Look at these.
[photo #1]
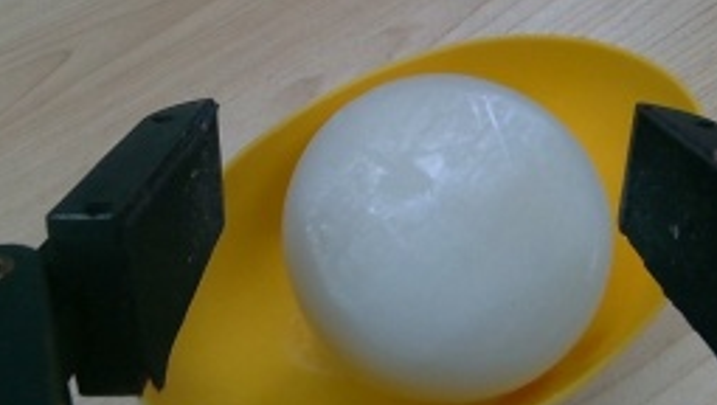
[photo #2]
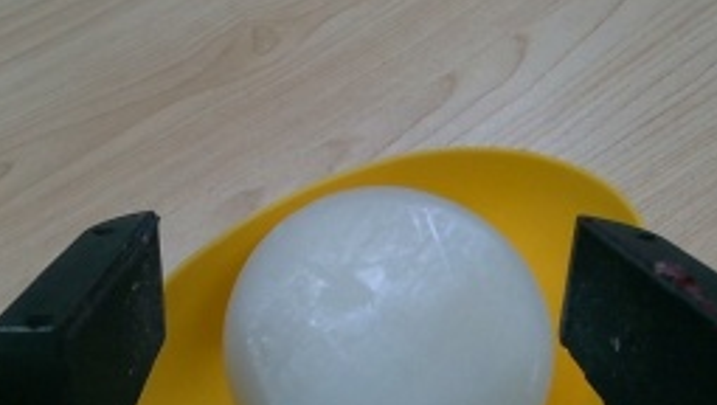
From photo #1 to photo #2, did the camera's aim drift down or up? up
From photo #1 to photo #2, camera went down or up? up
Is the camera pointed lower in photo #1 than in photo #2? yes
